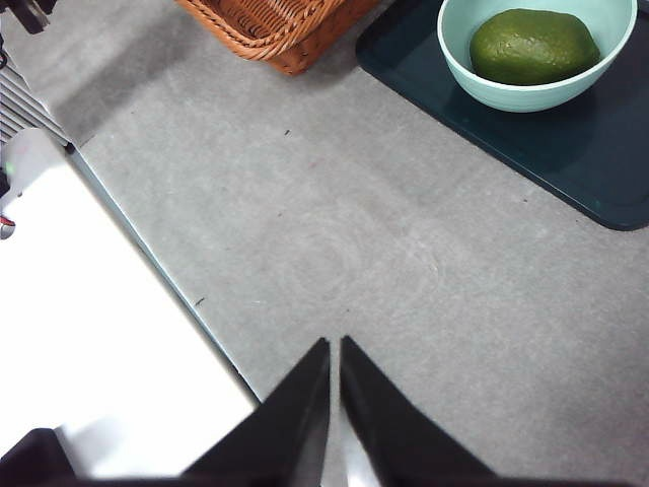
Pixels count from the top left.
How far does the teal bowl near (477, 86) lie from the point of view of this shot? (Unit: inches) Leave out the unit. -> 11.8
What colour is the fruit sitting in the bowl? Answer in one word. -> Green
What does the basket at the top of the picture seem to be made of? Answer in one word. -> Wicker
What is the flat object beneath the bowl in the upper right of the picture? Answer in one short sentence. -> It is a dark tray.
